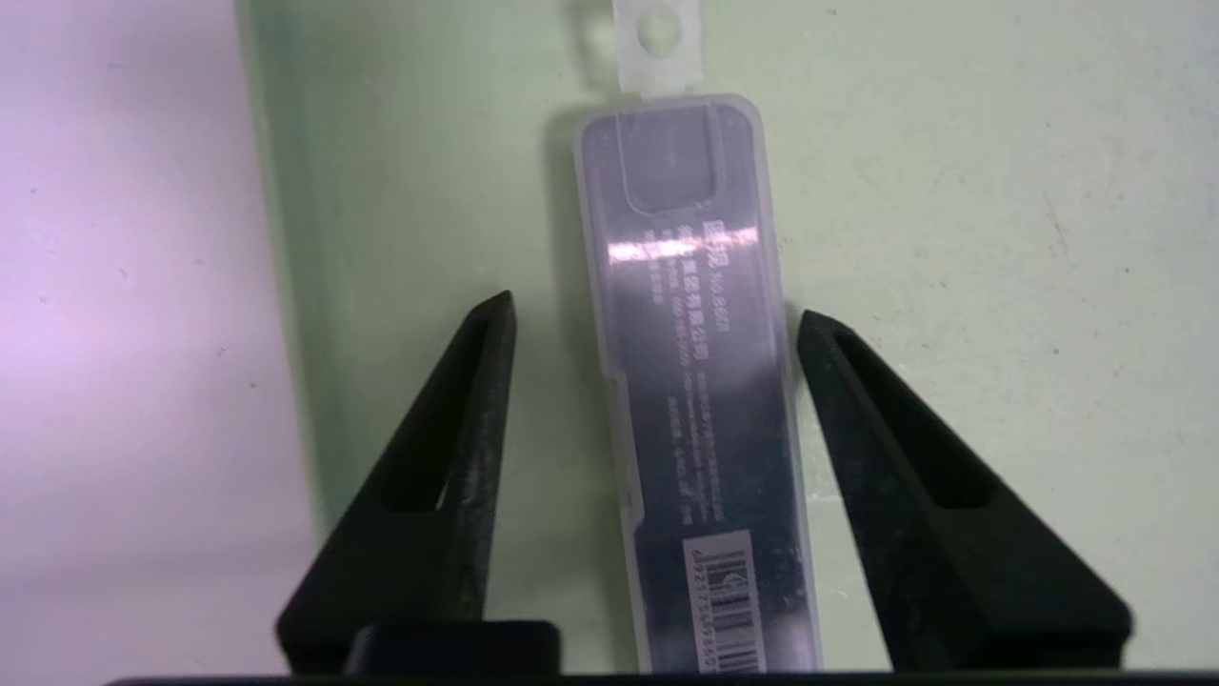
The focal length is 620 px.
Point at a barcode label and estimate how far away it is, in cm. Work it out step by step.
Pixel: (726, 605)
Endpoints: (690, 608), (757, 600)
Span in pixels = sqrt((757 - 690)^2 + (608 - 600)^2) = 67 px
Real span: about 1.3 cm
Distance = focal length * real span / span in pixels = 620 * 1.3 / 67 = 12.0 cm
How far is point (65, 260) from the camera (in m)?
0.11
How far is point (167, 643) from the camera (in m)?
0.12
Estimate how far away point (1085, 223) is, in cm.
12.1
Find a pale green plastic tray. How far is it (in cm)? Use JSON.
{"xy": [999, 191], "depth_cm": 12.0}
